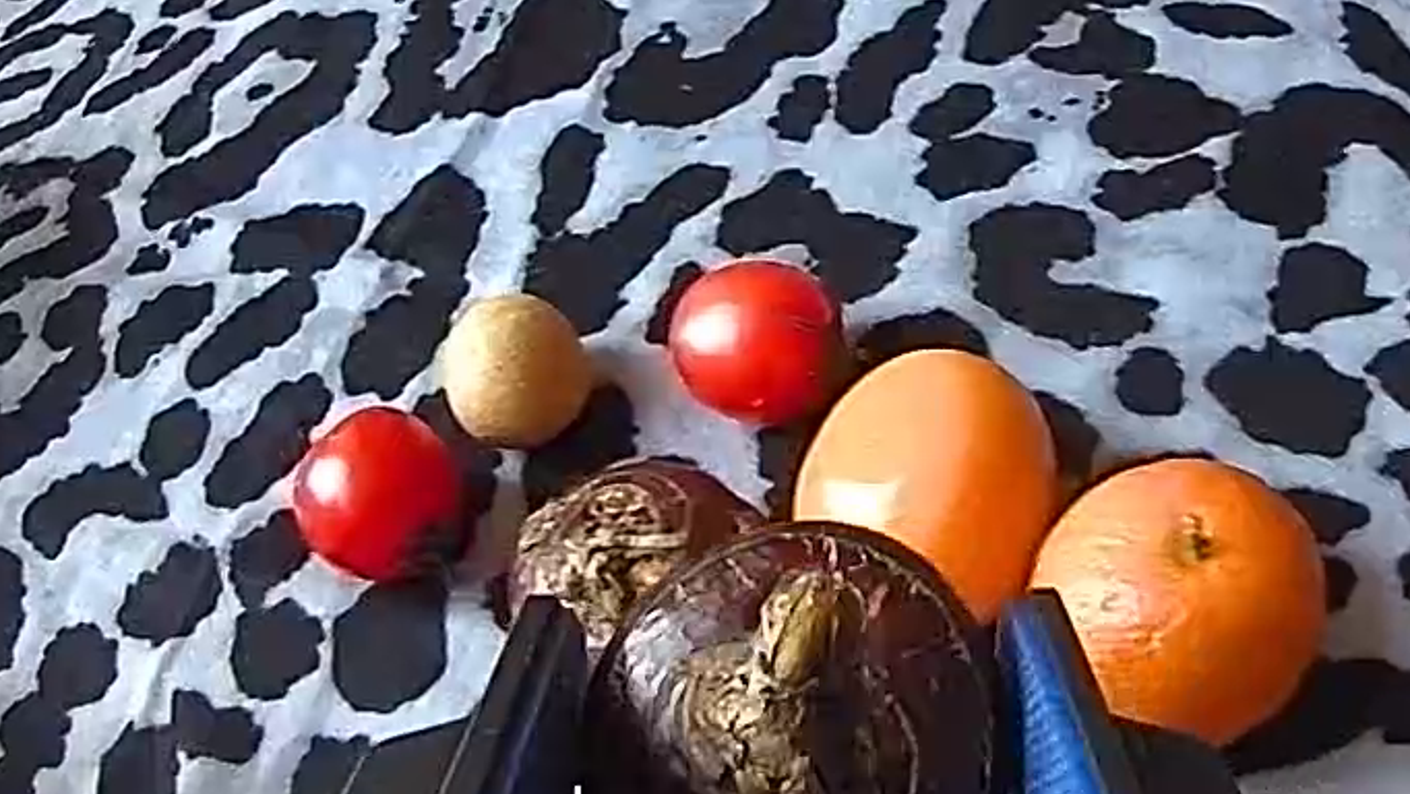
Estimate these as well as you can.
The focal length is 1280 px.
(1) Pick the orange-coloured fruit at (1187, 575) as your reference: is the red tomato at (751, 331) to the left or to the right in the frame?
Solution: Left.
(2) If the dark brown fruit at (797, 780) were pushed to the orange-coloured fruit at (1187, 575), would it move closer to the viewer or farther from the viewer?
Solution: Farther.
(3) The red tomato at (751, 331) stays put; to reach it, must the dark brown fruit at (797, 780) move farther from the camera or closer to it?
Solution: Farther.
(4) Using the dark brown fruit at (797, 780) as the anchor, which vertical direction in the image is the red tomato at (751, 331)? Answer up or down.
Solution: Up.
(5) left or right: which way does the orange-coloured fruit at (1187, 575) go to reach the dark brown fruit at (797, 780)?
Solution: Left.
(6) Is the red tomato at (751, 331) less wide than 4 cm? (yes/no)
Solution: Yes.
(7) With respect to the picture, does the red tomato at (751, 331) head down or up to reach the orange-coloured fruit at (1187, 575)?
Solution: Down.
